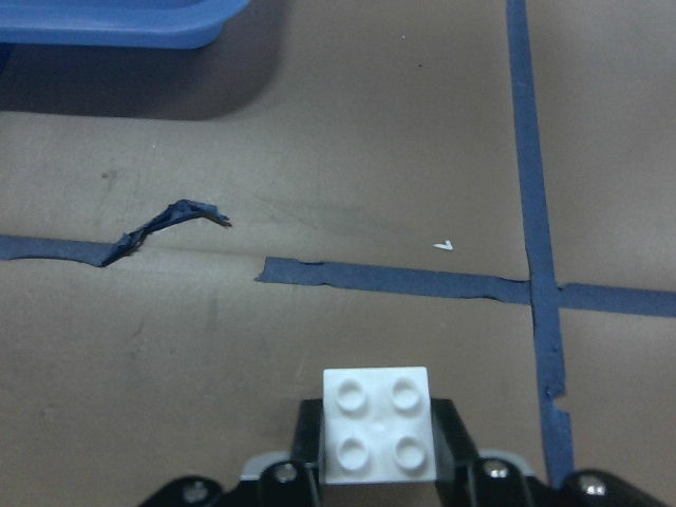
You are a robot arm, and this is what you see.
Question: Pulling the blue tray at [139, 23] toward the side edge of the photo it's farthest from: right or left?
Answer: Right.

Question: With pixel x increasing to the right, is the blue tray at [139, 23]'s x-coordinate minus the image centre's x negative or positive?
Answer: Negative.

